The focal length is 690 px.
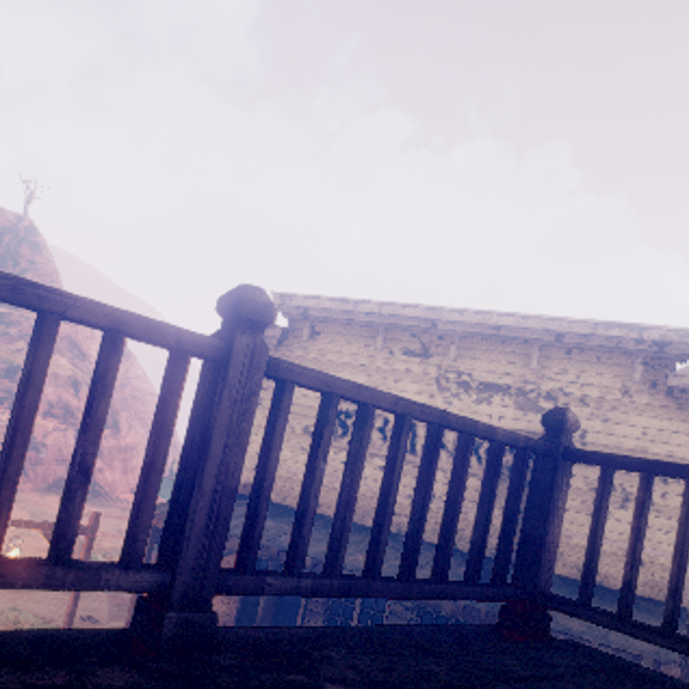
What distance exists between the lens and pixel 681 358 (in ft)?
38.9

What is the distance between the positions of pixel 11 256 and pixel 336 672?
2700 inches

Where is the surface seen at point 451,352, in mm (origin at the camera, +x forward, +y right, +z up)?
(14049, 2222, -216)

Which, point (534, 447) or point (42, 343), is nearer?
point (42, 343)

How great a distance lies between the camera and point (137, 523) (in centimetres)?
201

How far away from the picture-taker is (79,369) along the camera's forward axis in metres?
52.4

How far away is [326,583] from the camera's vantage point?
2.42 meters

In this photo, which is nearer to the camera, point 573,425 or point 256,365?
point 256,365

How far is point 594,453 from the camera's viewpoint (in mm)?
3187

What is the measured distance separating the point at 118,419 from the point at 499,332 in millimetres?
40086

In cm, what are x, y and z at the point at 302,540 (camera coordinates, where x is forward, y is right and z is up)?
(237, -14, -69)

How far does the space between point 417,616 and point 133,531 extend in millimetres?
12178

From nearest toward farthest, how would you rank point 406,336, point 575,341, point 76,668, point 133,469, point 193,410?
point 76,668, point 193,410, point 575,341, point 406,336, point 133,469

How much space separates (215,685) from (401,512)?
12.3 meters

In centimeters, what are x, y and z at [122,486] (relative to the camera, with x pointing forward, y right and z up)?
(4568, -1438, -950)

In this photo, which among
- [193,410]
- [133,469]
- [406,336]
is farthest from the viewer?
[133,469]

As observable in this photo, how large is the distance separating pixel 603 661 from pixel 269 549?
33.9 ft

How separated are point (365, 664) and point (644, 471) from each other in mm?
1568

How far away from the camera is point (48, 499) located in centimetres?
3660

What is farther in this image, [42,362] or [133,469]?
[133,469]

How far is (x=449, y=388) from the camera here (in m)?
14.0

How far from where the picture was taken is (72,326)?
59.7m

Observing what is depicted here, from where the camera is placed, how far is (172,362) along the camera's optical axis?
2099 mm
